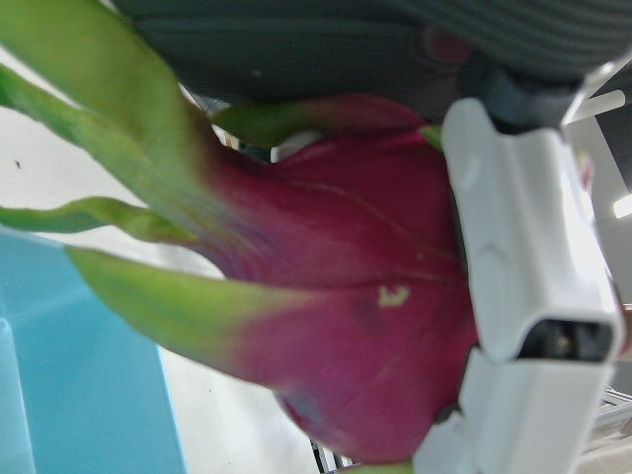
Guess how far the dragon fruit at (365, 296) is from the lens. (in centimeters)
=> 9.3 cm.
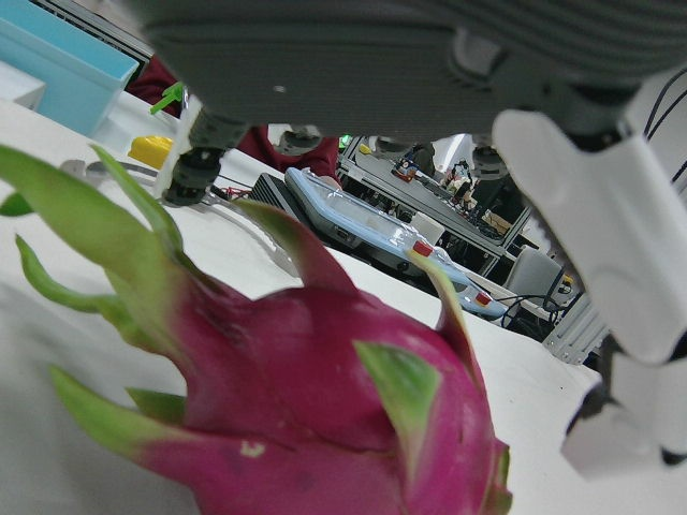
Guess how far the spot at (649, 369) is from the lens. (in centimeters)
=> 7.5 cm.
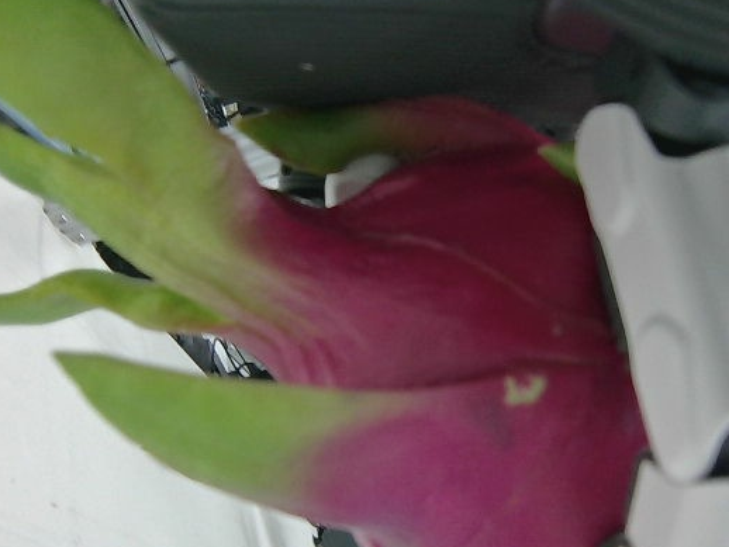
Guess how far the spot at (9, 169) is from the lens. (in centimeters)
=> 10.0 cm.
